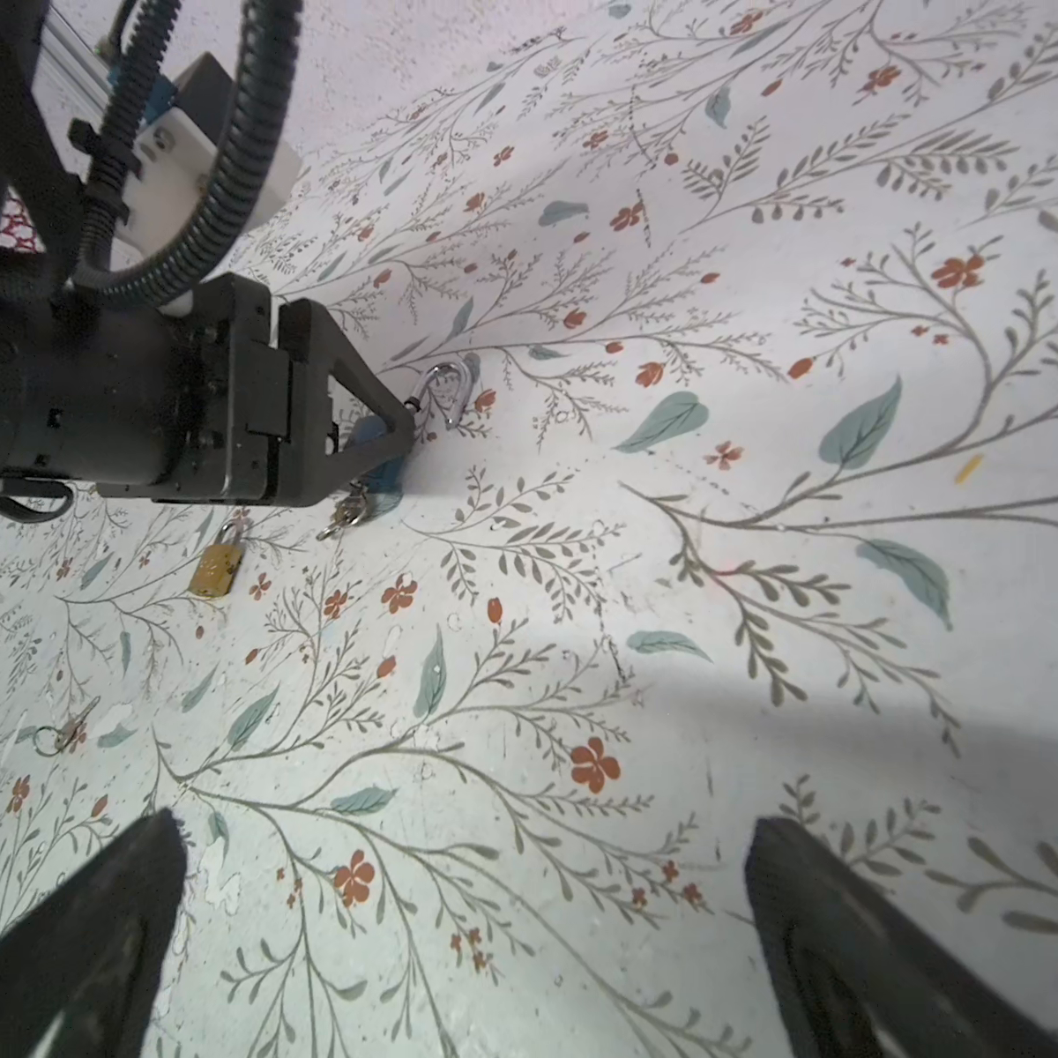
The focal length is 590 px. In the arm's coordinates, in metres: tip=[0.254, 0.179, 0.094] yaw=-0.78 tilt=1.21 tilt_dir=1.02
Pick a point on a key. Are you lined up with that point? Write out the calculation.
Key: pixel (350, 512)
Where the gripper would land if lowered straight down: (635, 912)
Error right in the image ≈ -0.108 m
Error up in the image ≈ 0.160 m
Image right, in the arm's axes = (cos(yaw), sin(yaw)) = (cos(-0.78), sin(-0.78)) = (0.711, -0.703)
Image up, in the arm's axes = (-sin(yaw), cos(yaw)) = (0.703, 0.711)
Move = error right × image right + error up × image up = -0.108 × (0.711, -0.703) + 0.160 × (0.703, 0.711) = (0.036, 0.190) m
New position = tip + move = (0.254, 0.179) + (0.036, 0.190) = (0.290, 0.369) m
Distance to move = √(0.036² + 0.190²) = 0.193 m
Lined up (within 0.02 m)? 0.193 ≥ 0.02, so no
